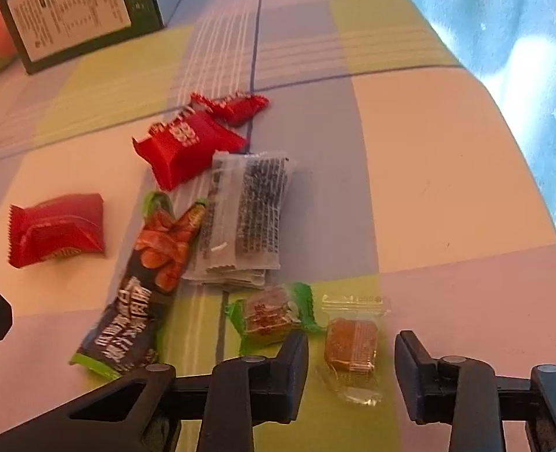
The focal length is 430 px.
### Report the depth value at the spot at (277, 333). Report lengths in centimetres.
Somewhere near 18.7 cm.

### does the spot at (379, 451) exceed 20 cm in distance from the camera
No

### So how far is the spot at (165, 389) from the spot at (379, 451), in centimetres?
I get 10.9 cm.

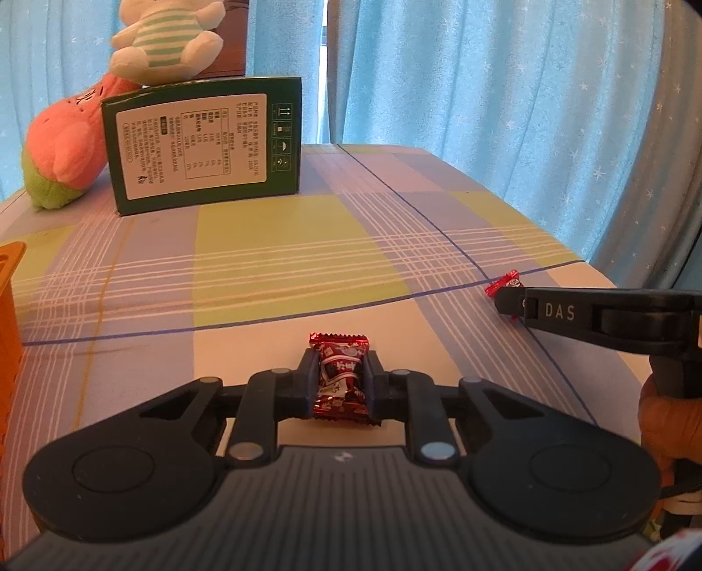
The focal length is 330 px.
### Report the depth value at the spot at (281, 131). Report lengths in centimetres.
Somewhere near 30.3 cm.

### does the spot at (62, 304) exceed 40 cm in distance from the camera
No

### So how far is the spot at (149, 70) from the spot at (297, 452), in centimetres?
I get 34.7 cm.

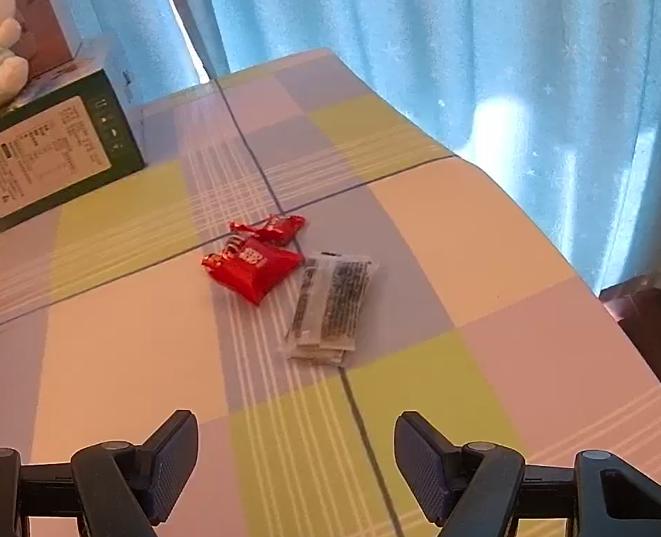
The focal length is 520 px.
### Report the depth value at the spot at (357, 274). Report lengths in centimetres.
Somewhere near 35.2 cm.

### does the spot at (441, 19) exceed 100 cm in distance from the camera
No

### So how far is the spot at (404, 106) from the spot at (105, 374), in centimetres?
I get 69.4 cm.

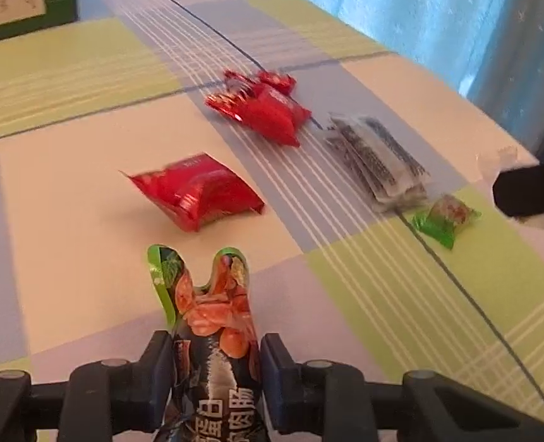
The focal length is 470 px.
### Report the depth value at the spot at (125, 183). Report lengths in centimetres.
Somewhere near 27.2 cm.

### does the spot at (210, 318) exceed 8 cm in distance from the camera
Yes

### So how far is the spot at (210, 318) from the spot at (98, 390), in centimetres?
I get 6.7 cm.

